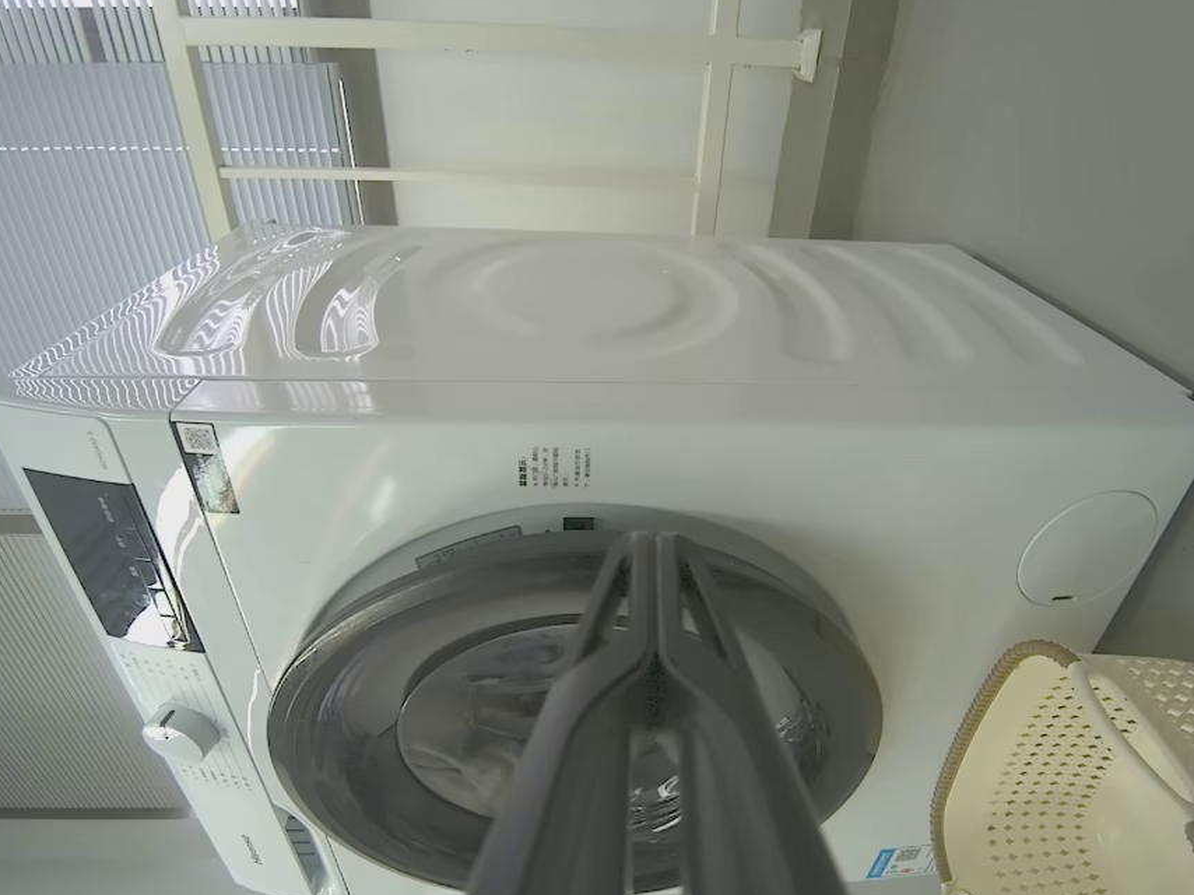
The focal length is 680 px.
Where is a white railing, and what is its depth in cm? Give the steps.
Location: (719, 48)
Edge pixels: (169, 88), (730, 88)
Span in the image = 730 - 169 = 561 px
Actual span ≈ 78.0 cm
Depth = focal length * actual span / span in the image = 680 * 78.0 / 561 = 94.5 cm
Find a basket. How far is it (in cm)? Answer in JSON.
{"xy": [1147, 821], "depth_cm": 53.4}
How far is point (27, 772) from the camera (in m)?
1.538
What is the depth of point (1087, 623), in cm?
51.7
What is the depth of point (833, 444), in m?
0.412
